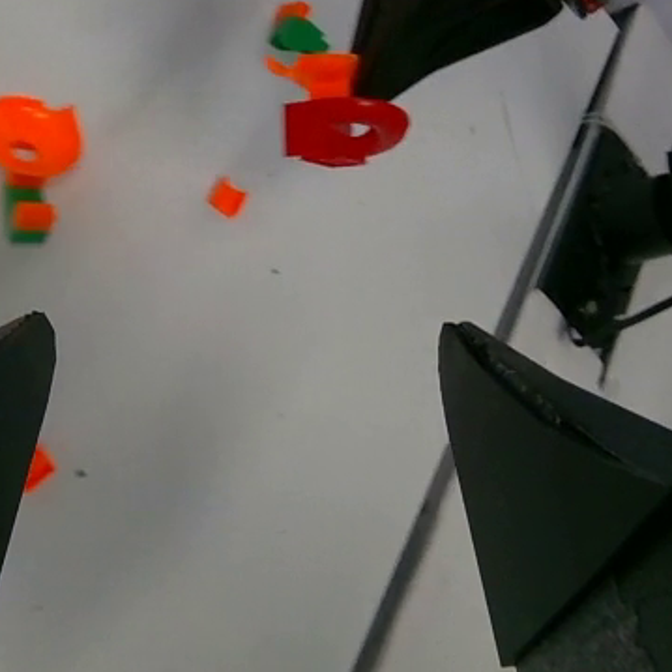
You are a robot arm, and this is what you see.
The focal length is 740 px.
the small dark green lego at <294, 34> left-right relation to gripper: right
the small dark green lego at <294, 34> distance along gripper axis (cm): 30
